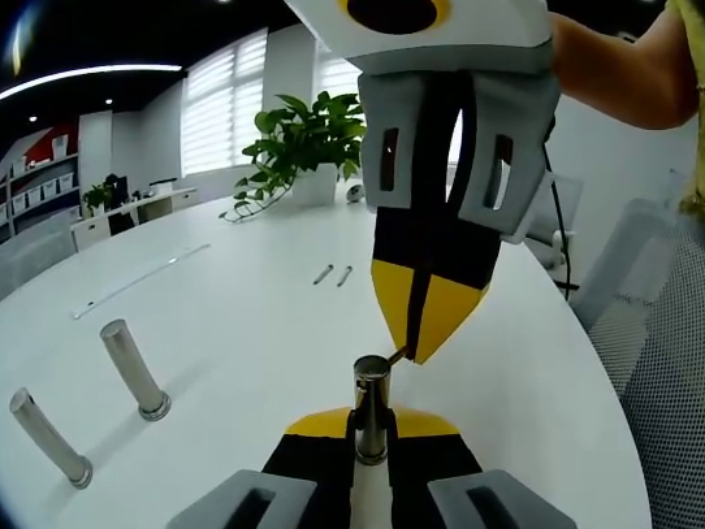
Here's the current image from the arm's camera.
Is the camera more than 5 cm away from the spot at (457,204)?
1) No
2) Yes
2)

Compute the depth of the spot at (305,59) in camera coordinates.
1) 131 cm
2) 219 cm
2)

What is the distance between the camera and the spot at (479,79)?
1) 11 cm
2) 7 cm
2)

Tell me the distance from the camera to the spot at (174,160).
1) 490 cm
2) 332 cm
2)

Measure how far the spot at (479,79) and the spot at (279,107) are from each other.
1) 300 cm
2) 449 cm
1)

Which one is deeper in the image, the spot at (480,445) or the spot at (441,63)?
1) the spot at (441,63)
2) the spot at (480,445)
2)

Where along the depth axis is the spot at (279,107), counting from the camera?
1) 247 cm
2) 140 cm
1)

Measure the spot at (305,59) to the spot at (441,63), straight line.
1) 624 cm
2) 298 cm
2)

